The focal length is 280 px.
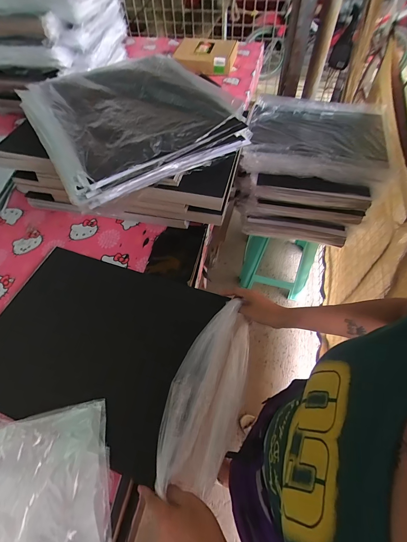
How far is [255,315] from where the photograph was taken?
55.6 centimetres

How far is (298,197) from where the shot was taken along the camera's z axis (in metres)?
0.998

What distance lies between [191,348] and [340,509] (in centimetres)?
35.3

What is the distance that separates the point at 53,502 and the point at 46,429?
0.112 meters

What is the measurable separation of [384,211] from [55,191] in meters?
1.149

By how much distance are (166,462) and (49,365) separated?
346 mm

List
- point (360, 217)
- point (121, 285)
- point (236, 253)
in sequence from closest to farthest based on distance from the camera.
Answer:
point (121, 285)
point (360, 217)
point (236, 253)

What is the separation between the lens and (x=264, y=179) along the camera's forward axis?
1039mm

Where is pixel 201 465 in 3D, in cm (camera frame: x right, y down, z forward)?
(-0.3, 33.1, 46.9)

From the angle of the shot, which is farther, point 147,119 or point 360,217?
point 360,217

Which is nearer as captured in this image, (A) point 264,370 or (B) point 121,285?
(B) point 121,285

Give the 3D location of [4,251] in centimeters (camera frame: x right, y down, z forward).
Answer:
(-56.3, -5.6, 77.9)

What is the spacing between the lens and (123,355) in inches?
25.54

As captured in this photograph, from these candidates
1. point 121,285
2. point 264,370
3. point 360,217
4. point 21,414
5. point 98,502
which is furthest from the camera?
point 264,370

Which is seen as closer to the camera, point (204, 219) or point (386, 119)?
point (204, 219)

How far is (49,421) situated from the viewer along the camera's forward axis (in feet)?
1.684

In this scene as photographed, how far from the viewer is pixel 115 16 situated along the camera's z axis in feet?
3.643

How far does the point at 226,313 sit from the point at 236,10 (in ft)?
6.428

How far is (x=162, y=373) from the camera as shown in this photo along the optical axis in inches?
25.22

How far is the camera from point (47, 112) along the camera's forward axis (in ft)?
2.274

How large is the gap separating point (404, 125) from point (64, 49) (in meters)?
1.198

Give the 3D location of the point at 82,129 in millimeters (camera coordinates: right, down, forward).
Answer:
(-303, -355, 691)

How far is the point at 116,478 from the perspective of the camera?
0.480 metres
